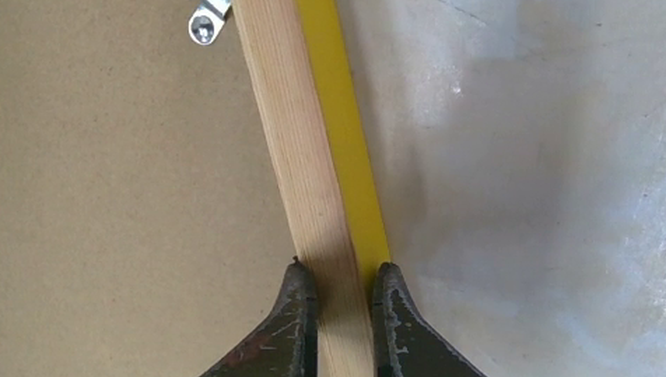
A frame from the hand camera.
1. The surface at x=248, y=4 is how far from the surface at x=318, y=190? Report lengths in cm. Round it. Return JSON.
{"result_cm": 4}
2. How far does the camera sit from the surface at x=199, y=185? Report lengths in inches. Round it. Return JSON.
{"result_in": 7}
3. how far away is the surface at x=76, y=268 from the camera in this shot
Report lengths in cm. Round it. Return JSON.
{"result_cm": 19}
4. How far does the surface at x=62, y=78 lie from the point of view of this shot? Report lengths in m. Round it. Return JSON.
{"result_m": 0.18}
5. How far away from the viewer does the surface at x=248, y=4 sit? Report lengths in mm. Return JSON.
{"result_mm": 127}
